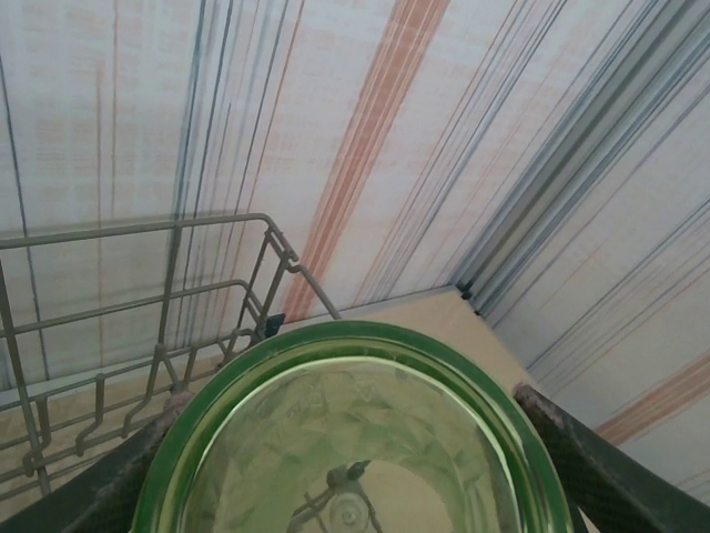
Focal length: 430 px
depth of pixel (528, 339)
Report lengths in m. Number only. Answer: 0.593
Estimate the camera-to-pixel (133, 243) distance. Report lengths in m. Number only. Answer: 0.301
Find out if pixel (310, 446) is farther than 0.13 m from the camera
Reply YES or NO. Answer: NO
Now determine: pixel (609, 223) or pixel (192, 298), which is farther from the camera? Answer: pixel (609, 223)
